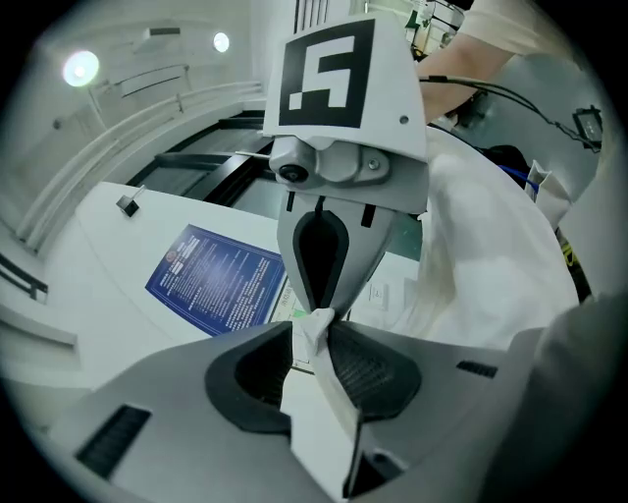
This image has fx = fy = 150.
- Depth estimate for the blue poster near 216,280, please. Tell me briefly.
- The camera is 407 millimeters from the blue poster near 216,280.
- what depth is the spot at 365,205 at
Tell me briefly.
- Roughly 110 millimeters.
- Guess how far the spot at 291,306 is from the lens. Tell me briefly.
- It's 398 millimeters away.
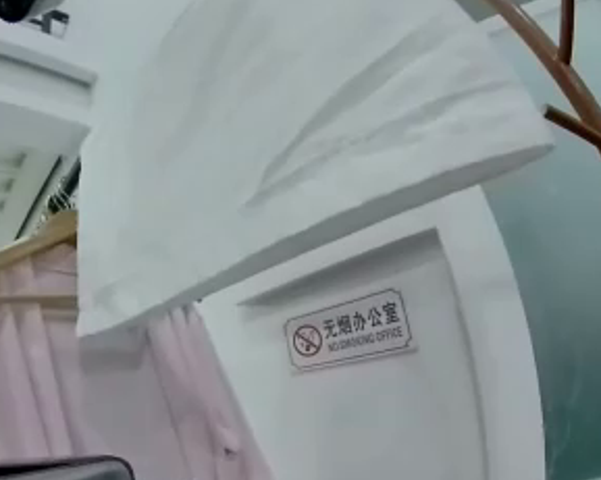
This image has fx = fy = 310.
- Depth estimate for the white cloth near 296,111, please. Tell me briefly.
- The camera is 201 millimeters from the white cloth near 296,111.
- what depth is the pink garment near 28,368 at
Tell me briefly.
- Roughly 248 millimeters.
- Guess how far the no-smoking sign near 352,331 is from the lens. Tell me briefly.
- It's 612 millimeters away.
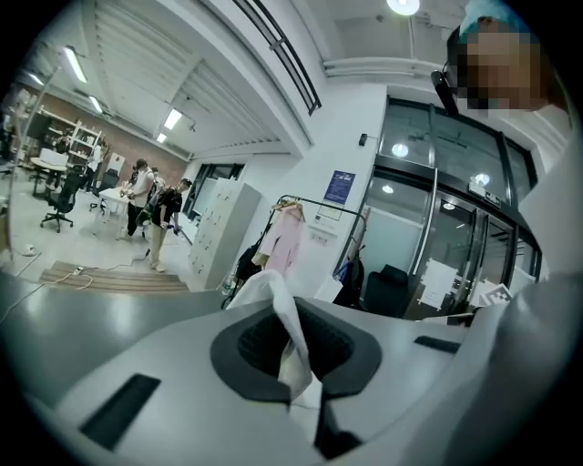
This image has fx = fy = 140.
- Depth estimate for the metal clothes rack near 355,213, please. Tell me briefly.
- The camera is 1201 millimeters from the metal clothes rack near 355,213.
- what depth is the spot at 415,227 at
Tell me briefly.
- Roughly 1493 millimeters.
- Guess how far the spot at 400,210 is from the lens. Tell me briefly.
- It's 1684 millimeters away.
